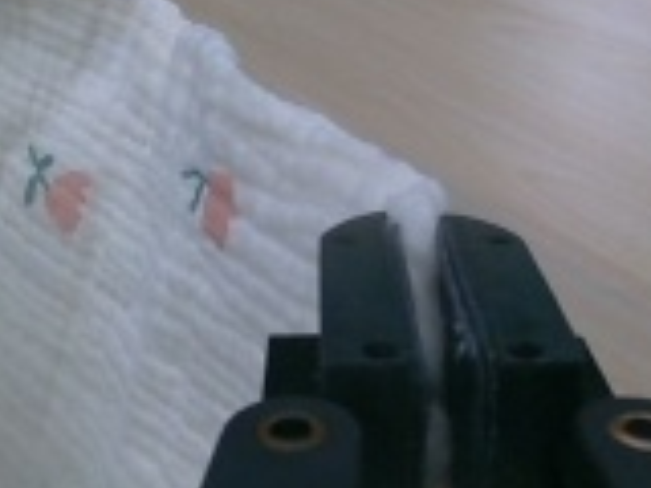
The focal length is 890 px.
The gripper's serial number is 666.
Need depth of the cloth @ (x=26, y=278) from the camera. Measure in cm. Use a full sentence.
Judging by eye, the cloth @ (x=26, y=278) is 22.5 centimetres from the camera.
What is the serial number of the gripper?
The gripper's serial number is 666.
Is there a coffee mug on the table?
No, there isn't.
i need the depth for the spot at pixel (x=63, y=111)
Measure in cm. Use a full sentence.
The picture puts the spot at pixel (x=63, y=111) at a depth of 21.5 centimetres.
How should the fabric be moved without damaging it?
Grip it firmly and lift slowly.
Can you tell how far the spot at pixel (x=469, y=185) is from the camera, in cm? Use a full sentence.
In this image, the depth of the spot at pixel (x=469, y=185) is roughly 32.6 centimetres.
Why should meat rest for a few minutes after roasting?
Resting helps the meat keep its juices when it is cut.
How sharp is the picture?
It is rather soft and blurry, with little fine detail.
